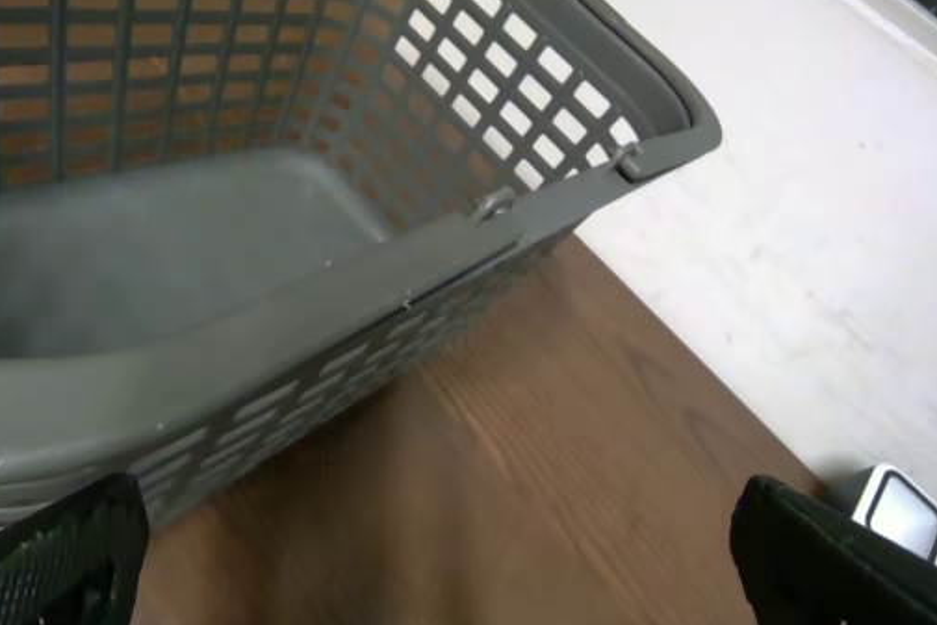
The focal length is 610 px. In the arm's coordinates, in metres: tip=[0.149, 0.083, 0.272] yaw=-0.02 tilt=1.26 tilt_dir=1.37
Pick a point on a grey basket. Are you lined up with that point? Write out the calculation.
Grey basket: at (403, 260)
Going straight down, the gripper lands: below the picture
Error right in the picture ≈ -0.002 m
Error up in the picture ≈ 0.068 m
Picture right, in the arm's axes = (cos(yaw), sin(yaw)) = (cos(-0.02), sin(-0.02)) = (1.000, -0.020)
Picture up, in the arm's axes = (-sin(yaw), cos(yaw)) = (0.020, 1.000)
Move = error right · picture right + error up · picture up = -0.002 · (1.000, -0.020) + 0.068 · (0.020, 1.000) = (-0.001, 0.068) m
Goal = tip + move = (0.149, 0.083) + (-0.001, 0.068) = (0.148, 0.151) m
Distance to move = √((-0.001)² + 0.068²) = 0.068 m
Lined up (within 0.02 m)? 0.068 ≥ 0.02, so no
